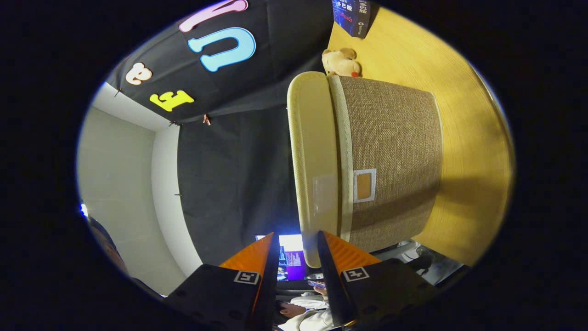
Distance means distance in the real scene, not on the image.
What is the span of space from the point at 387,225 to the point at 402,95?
0.529 feet

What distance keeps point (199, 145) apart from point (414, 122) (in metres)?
1.314

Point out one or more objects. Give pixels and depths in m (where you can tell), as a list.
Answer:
- storage box [390,161]: 0.120 m
- plush toy [341,62]: 0.315 m
- yellow bench [473,138]

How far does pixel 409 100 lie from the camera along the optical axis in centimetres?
10.7

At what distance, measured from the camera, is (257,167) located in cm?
98.7

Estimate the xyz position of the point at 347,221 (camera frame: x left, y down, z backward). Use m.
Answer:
(-0.047, 0.055, -0.132)

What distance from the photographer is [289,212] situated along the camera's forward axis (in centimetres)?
95.7

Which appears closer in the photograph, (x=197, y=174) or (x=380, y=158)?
(x=380, y=158)

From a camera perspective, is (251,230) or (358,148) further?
(251,230)

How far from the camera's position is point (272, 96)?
3.056 feet

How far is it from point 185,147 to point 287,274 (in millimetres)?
1452

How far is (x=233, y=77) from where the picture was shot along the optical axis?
2.218ft

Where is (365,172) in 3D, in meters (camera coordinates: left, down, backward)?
(-0.058, 0.001, -0.121)

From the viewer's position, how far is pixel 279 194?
967 millimetres

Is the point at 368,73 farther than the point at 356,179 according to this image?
Yes

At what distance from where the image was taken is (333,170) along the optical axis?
119 millimetres

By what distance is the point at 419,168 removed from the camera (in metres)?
0.124

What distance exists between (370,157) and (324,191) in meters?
0.052
